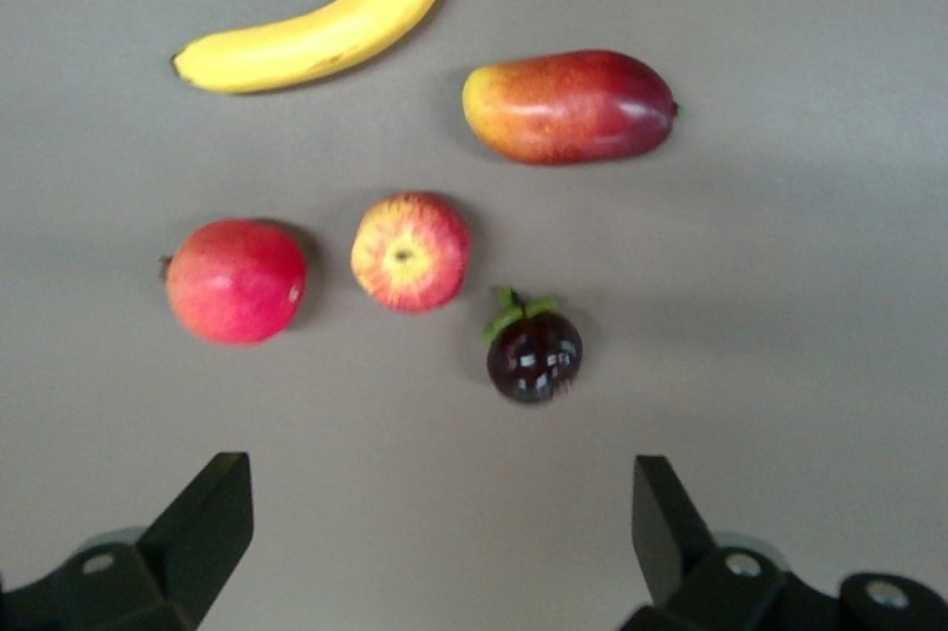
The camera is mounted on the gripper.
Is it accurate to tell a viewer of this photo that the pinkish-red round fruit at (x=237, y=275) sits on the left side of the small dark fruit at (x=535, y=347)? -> yes
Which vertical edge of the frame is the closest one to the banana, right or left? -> left
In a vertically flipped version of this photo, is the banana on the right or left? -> left
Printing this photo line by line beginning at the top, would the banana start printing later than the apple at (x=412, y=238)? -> no
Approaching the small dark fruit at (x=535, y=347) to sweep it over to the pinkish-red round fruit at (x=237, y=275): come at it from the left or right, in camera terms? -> right
